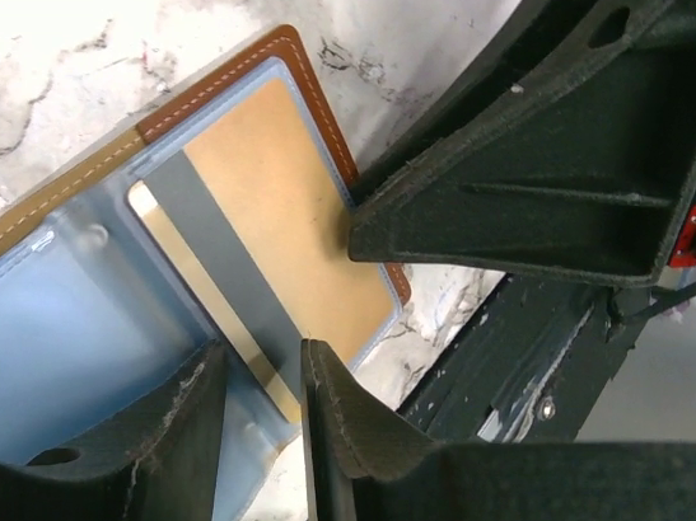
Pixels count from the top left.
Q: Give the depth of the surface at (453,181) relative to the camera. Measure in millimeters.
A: approximately 145 mm
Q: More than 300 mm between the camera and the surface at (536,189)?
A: no
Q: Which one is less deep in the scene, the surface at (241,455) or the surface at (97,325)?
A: the surface at (97,325)
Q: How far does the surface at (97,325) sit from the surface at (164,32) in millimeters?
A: approximately 74 mm
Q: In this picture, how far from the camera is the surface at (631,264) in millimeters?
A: approximately 151 mm
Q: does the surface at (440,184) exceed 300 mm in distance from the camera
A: no
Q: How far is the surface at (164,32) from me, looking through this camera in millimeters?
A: approximately 135 mm
